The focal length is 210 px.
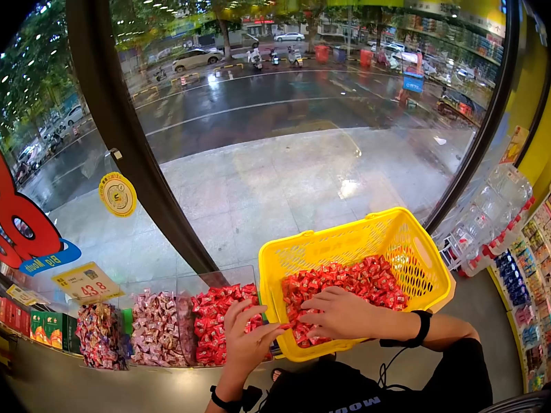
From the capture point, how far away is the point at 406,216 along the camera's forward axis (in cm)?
55.9

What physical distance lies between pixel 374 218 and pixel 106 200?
65.9 cm

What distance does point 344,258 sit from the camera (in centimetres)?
68.6

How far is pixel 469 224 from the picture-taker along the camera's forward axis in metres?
1.104

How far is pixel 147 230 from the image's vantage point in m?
2.297

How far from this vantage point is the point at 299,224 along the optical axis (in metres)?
2.046

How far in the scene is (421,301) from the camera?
46.5 centimetres

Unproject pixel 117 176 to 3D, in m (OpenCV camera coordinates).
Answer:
(-0.272, -0.054, 0.287)

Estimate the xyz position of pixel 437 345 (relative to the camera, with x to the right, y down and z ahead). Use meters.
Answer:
(0.312, 0.267, 0.247)

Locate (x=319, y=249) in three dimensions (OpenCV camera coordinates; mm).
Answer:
(129, 126, 598)

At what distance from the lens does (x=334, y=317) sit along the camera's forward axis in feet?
1.006

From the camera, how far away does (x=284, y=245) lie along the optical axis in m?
0.542

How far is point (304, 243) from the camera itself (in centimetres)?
55.7
